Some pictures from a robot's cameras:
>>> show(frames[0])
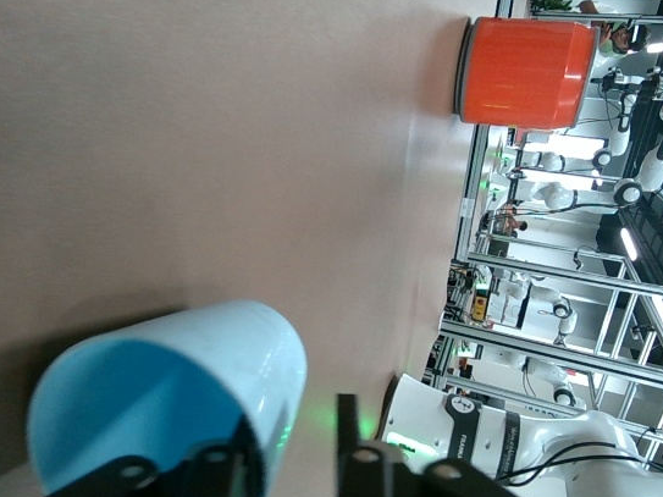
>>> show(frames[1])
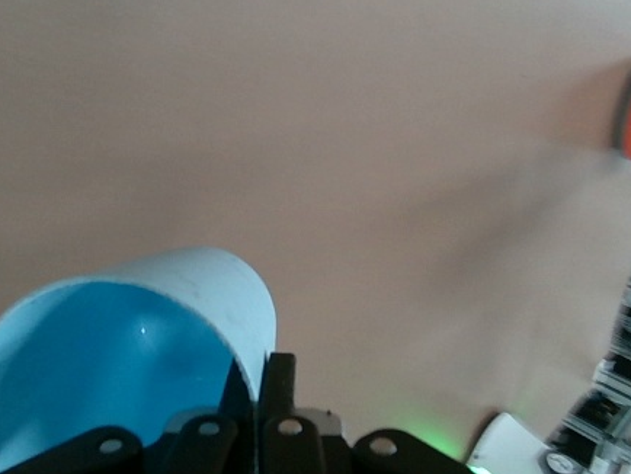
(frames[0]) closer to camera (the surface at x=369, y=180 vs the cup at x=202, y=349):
The cup at x=202, y=349
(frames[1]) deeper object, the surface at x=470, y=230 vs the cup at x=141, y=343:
The surface at x=470, y=230
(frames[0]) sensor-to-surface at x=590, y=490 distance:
23.4 inches
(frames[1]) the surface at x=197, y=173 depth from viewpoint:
13.4 inches
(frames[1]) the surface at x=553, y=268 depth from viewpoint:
35.0 inches
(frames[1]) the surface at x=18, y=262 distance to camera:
11.0 inches
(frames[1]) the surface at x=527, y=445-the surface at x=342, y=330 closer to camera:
The surface at x=342, y=330
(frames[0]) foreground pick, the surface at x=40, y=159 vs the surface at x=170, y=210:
The surface at x=40, y=159
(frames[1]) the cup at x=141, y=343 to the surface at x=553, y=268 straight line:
31.8 inches
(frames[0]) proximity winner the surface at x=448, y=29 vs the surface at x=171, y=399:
The surface at x=171, y=399
